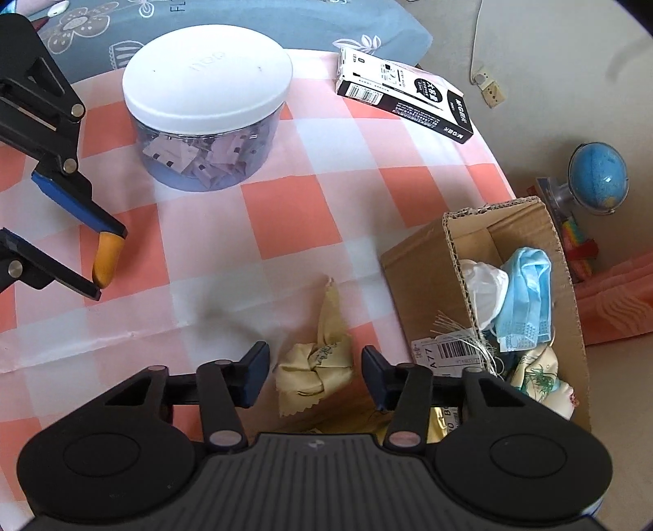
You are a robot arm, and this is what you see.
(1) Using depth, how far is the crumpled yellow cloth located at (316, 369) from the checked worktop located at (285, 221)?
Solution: 9.6 centimetres
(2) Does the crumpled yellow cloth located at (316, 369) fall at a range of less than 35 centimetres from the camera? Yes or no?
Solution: yes
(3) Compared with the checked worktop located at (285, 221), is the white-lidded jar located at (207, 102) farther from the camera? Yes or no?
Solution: no
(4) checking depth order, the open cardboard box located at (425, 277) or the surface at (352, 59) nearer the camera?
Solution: the open cardboard box located at (425, 277)
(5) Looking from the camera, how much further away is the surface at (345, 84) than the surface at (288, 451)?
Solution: 18.0 centimetres
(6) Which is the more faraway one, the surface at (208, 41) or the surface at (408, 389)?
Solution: the surface at (208, 41)
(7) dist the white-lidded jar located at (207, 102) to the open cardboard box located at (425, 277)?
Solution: 14.6 centimetres
